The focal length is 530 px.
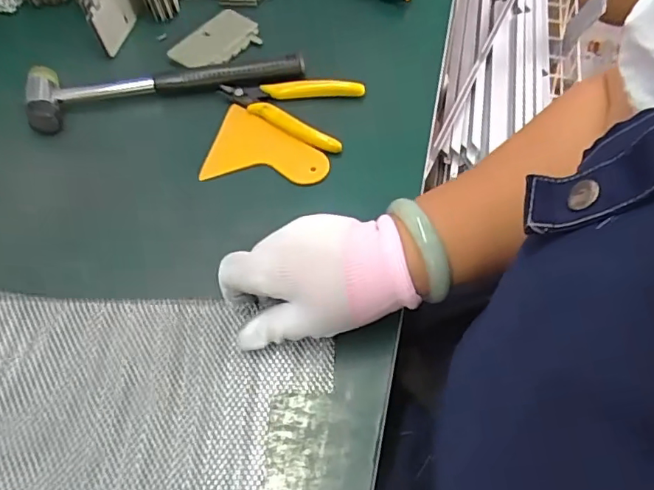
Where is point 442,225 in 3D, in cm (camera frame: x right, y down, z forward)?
(7.5, -1.2, 33.9)

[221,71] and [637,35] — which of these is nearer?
[637,35]

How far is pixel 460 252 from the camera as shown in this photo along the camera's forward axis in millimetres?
333

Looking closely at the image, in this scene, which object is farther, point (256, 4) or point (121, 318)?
point (256, 4)

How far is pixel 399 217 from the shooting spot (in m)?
0.345

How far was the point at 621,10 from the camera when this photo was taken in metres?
0.970

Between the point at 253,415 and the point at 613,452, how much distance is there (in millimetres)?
233

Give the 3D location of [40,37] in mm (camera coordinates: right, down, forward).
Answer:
(-268, -192, 532)

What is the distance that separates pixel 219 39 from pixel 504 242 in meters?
0.345

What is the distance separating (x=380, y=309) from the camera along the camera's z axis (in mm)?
333

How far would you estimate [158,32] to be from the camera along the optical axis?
0.540m

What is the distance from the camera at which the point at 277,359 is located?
1.169 feet

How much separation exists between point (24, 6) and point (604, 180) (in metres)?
0.570

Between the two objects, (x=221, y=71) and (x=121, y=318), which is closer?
(x=121, y=318)

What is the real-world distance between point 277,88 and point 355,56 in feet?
0.477

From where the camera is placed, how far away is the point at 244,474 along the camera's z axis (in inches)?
12.58

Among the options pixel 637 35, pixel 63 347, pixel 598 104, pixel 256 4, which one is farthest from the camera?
pixel 256 4

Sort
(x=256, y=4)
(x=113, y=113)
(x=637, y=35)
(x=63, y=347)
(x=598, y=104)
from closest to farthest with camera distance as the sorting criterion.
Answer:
(x=637, y=35) → (x=598, y=104) → (x=63, y=347) → (x=113, y=113) → (x=256, y=4)

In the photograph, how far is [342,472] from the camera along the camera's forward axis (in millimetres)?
317

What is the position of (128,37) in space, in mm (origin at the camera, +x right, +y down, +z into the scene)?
(-190, -198, 542)

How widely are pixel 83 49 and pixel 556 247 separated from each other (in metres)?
0.473

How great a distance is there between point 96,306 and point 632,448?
1.129ft

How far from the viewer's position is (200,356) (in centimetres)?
36.2
